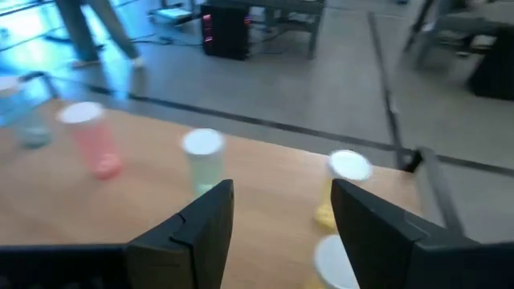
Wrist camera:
If the gripper moves 4.8 cm forward, will its fingertips undershoot the cap at [202, 140]? Reply YES or NO.
Answer:
YES
Which way — right or left — should the gripper move to back off from the small yellow bottle?
Answer:
left
Going from the small yellow bottle at [348, 165] to the cap at [202, 140], what are the camera-frame left/right, up/down and forward/back distances?
Answer:
left by 9.3 cm, up by 1.6 cm, forward by 0.7 cm
